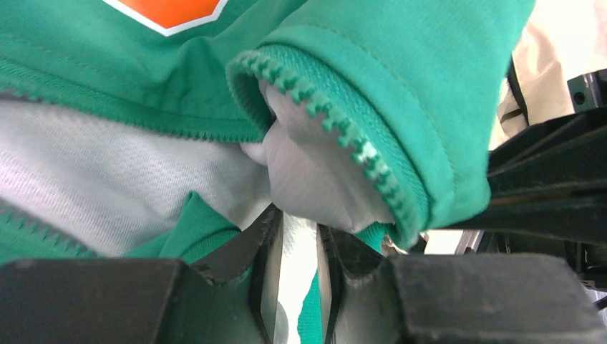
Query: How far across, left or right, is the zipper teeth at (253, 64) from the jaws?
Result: Close to 1.0 cm to the left.
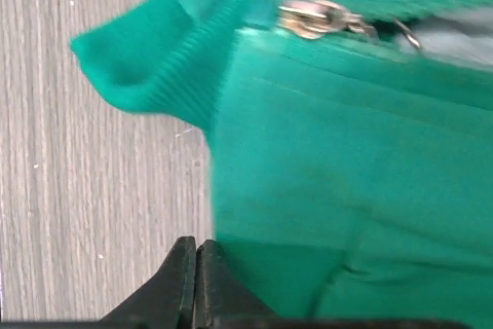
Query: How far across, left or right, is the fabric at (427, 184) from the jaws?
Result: Close to 7.7 cm to the right.
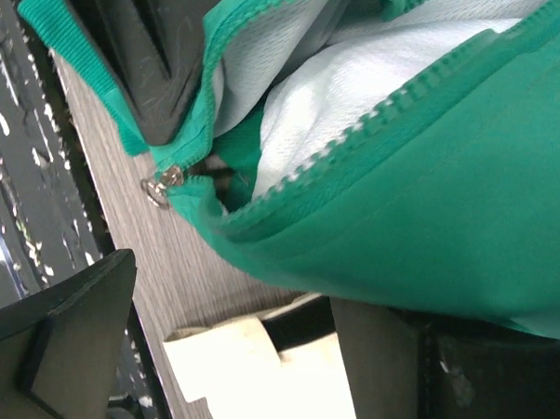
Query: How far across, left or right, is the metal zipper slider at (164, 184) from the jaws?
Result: Close to 3.2 cm to the left.
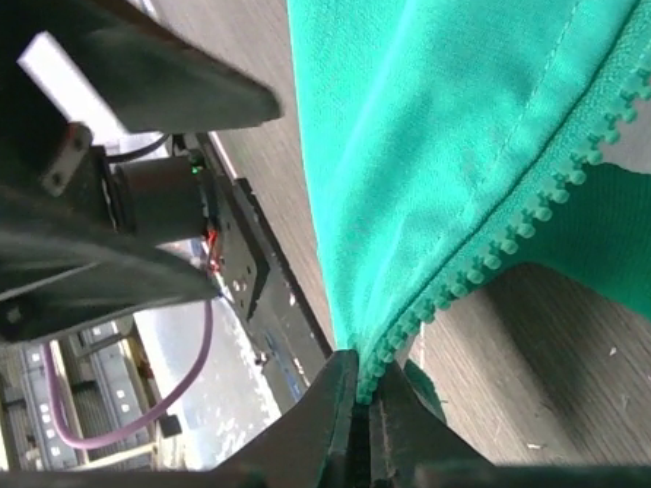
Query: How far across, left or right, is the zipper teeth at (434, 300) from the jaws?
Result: Close to 1.3 cm to the right.
